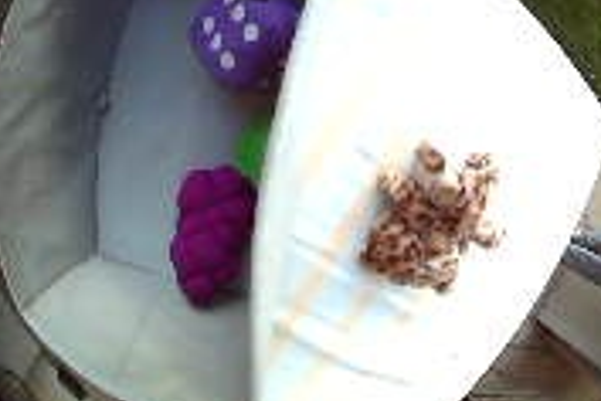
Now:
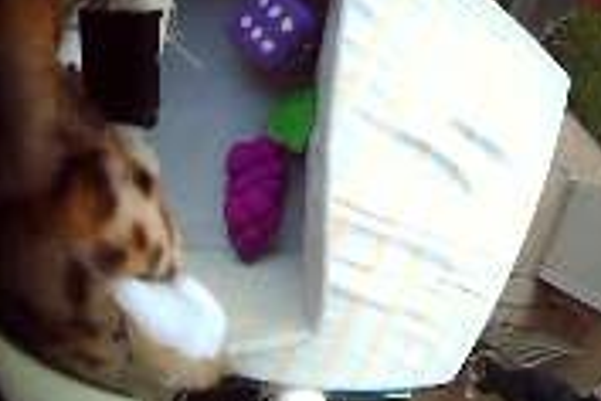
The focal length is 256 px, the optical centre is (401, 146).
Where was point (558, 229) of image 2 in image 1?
[567, 274]
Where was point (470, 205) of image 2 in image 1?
[477, 271]
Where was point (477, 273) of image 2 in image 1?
[471, 342]
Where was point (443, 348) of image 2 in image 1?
out of view
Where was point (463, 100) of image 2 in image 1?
[489, 144]
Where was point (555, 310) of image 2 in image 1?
[550, 355]
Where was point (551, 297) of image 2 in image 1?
[548, 341]
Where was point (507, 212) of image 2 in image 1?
[520, 279]
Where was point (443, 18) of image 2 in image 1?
[476, 39]
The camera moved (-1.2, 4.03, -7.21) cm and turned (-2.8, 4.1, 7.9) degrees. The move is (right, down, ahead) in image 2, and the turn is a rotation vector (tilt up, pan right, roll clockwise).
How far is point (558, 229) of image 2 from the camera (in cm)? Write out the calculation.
In image 1: (567, 274)
Lens distortion: too large to triangulate
Estimated depth: about 166.8 cm
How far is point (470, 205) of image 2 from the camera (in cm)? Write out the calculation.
In image 1: (477, 271)
Lens distortion: too large to triangulate
Estimated depth: about 39.6 cm
